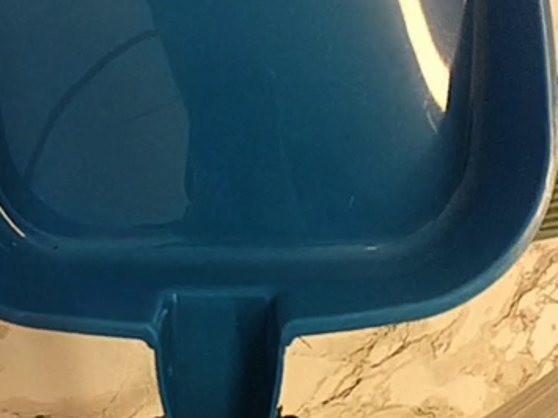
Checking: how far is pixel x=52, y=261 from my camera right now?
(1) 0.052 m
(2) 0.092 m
2
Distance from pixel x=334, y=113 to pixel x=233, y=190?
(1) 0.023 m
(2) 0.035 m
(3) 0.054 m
1
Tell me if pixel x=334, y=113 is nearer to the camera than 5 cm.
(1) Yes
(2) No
2
